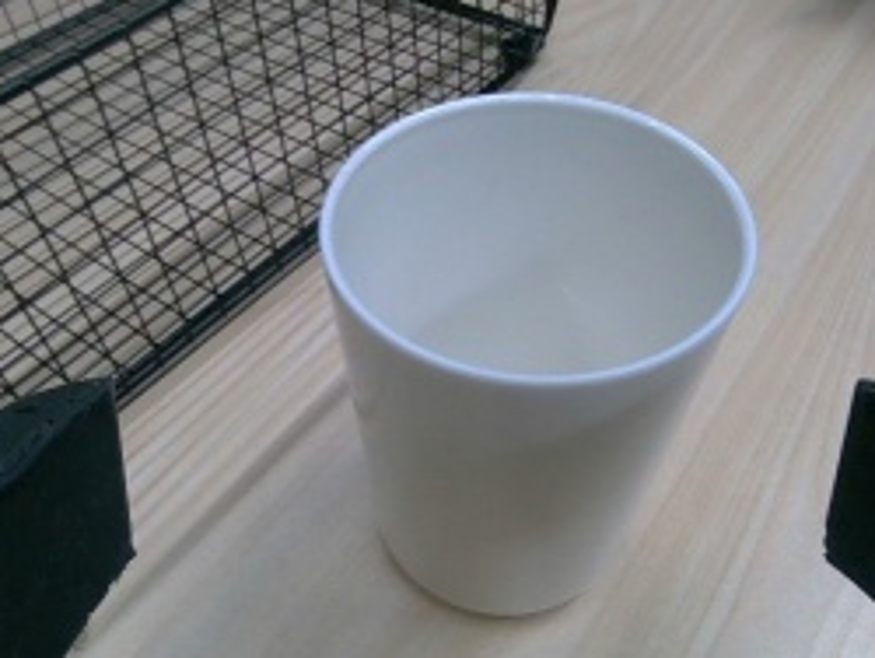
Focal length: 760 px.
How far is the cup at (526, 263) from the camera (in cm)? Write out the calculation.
Real span ≈ 10.9 cm
Edges: (389, 545), (605, 101)
Span in pixels = √((605 - 389)² + (545 - 101)²) = 494 px
Depth = focal length × real span / span in pixels = 760 × 10.9 / 494 = 16.8 cm
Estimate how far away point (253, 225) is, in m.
0.281
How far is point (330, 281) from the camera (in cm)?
12.2
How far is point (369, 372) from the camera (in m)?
0.127
